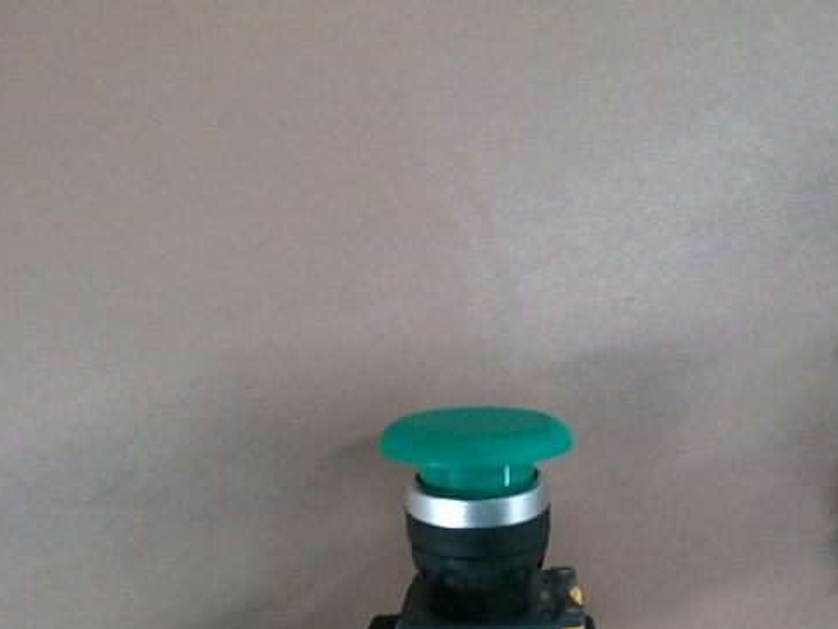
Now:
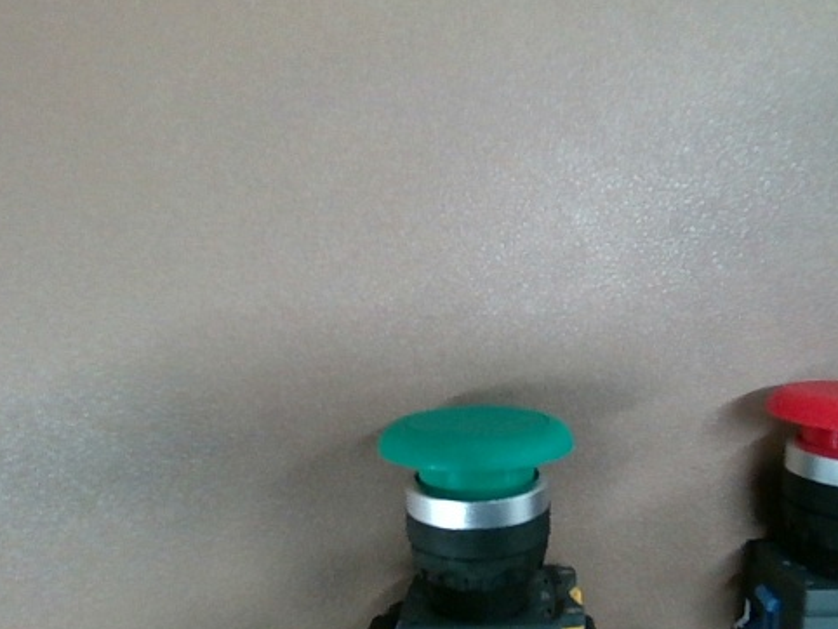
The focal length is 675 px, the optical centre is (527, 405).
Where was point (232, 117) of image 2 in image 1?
[482, 92]
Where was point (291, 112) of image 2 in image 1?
[528, 89]
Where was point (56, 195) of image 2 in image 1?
[345, 151]
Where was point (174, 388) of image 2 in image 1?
[425, 303]
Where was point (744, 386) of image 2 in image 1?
out of view
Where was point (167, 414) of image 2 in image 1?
[418, 324]
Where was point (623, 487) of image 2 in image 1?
[772, 392]
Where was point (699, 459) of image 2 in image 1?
[834, 371]
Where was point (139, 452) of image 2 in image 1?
[394, 354]
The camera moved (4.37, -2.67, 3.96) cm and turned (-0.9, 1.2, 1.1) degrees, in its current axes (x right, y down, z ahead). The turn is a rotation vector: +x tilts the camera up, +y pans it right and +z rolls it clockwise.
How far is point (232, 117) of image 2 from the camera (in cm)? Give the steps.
In image 1: (482, 92)
Lens distortion: small
Corrected for the turn = (482, 92) rotated by (0.9, -1.2, -1.1) degrees = (461, 80)
Shift in x = 461 − 232 = 229 px
Pixels from centre = 461 − 527 = -66 px
Depth = (focal length × move right − pixels from centre × move ahead) ÷ shift = (675 × 4.37 − (-66) × 3.96) ÷ 229 = (2949.75 − (-261.36)) ÷ 229 = 3211.11 ÷ 229 = 14.0 cm
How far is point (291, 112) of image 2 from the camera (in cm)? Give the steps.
In image 1: (528, 89)
Lens distortion: small
Corrected for the turn = (528, 89) rotated by (0.9, -1.2, -1.1) degrees = (508, 76)
Shift in x = 508 − 291 = 217 px
Pixels from centre = 508 − 527 = -19 px
Depth = (focal length × move right − pixels from centre × move ahead) ÷ shift = (675 × 4.37 − (-19) × 3.96) ÷ 217 = (2949.75 − (-75.24)) ÷ 217 = 3024.99 ÷ 217 = 13.9 cm
